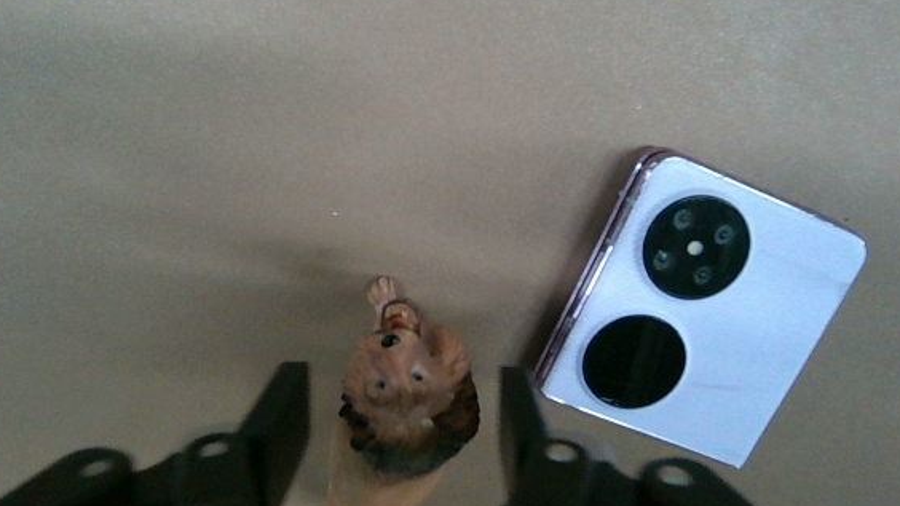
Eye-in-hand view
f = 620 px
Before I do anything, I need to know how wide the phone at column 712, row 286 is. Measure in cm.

7.5 cm.

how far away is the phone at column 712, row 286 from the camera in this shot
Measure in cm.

18.0 cm.

